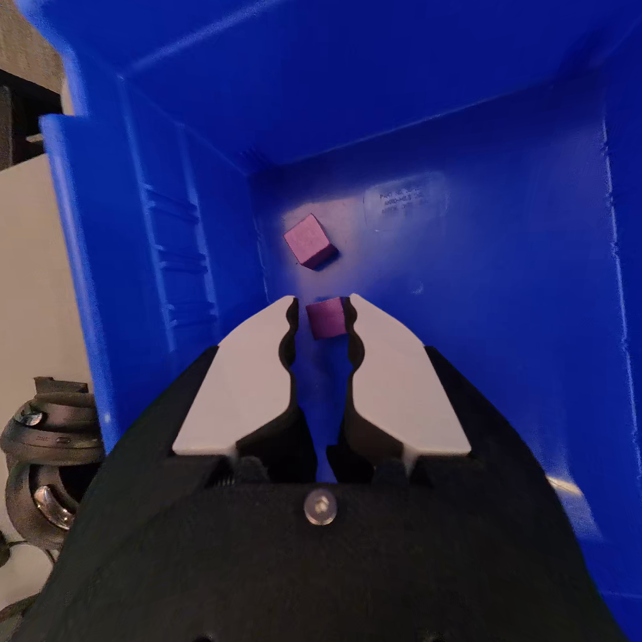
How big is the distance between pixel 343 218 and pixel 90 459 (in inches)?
10.61

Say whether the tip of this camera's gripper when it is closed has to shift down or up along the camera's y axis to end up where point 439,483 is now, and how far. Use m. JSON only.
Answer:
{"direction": "down", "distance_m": 0.044}

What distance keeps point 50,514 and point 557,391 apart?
1.208 feet

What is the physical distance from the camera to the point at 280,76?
11.0cm

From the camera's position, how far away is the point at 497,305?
143 mm

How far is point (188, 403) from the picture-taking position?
0.239 ft

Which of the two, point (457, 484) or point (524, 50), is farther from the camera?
point (524, 50)

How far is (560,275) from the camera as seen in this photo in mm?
135

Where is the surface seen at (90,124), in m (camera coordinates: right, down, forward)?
(-0.076, -0.065, 0.089)

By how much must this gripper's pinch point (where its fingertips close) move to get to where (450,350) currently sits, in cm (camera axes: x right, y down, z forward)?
(7.2, 2.7, 0.8)

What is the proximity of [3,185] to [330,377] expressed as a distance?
1.336ft

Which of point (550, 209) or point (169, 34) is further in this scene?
point (550, 209)

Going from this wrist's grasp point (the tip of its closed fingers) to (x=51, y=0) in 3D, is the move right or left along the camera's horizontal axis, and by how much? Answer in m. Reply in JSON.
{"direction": "left", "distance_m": 0.078}

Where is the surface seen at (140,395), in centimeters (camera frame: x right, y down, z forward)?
(-6.2, 2.6, 9.3)

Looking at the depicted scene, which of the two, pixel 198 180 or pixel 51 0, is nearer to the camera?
pixel 51 0

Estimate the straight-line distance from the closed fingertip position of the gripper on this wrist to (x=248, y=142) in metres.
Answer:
0.09

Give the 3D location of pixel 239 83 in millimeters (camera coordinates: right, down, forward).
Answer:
(-33, -98, 111)

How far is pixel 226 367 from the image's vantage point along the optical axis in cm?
8.4

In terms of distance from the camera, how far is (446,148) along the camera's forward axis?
0.14 meters

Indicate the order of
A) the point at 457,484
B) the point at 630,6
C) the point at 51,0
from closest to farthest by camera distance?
the point at 457,484, the point at 51,0, the point at 630,6

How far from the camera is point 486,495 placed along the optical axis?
5.4cm

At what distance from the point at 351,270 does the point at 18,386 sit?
1.346 feet

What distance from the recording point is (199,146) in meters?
0.14

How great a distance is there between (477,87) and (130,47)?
5.73 inches

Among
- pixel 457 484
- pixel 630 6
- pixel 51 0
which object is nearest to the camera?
pixel 457 484

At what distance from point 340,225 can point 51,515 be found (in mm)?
318

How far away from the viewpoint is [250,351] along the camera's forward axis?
0.297 ft
